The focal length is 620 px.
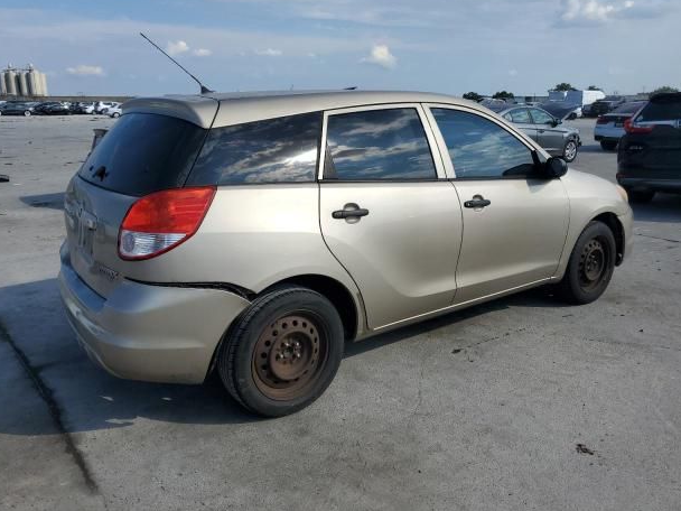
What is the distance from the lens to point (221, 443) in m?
3.19

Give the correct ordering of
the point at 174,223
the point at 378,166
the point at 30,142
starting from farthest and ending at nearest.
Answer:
the point at 30,142 → the point at 378,166 → the point at 174,223

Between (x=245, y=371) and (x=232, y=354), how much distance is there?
12 centimetres

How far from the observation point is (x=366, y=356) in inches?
167

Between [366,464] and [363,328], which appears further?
[363,328]

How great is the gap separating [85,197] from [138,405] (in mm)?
1230

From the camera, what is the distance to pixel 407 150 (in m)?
3.87

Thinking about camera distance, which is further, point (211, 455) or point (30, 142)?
point (30, 142)

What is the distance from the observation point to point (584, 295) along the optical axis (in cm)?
514

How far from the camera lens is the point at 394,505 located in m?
2.69

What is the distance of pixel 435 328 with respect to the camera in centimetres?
468

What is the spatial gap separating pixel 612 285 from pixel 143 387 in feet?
14.0

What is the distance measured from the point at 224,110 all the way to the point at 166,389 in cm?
173

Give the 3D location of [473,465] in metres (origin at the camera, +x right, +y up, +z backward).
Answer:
(0.64, -1.01, -2.97)

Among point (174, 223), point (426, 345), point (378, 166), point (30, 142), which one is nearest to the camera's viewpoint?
point (174, 223)

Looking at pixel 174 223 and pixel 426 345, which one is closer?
pixel 174 223

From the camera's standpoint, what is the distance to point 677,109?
8947 mm

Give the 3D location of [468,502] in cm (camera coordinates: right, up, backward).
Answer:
(56, -108, -270)

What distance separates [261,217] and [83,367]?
1.82 metres

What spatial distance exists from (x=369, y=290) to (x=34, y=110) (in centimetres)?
6791

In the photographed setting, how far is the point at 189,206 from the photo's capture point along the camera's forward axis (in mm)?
3003

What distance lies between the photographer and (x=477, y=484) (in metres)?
2.83

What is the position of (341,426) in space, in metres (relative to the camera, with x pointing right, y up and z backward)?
(0.00, -0.93, -3.35)
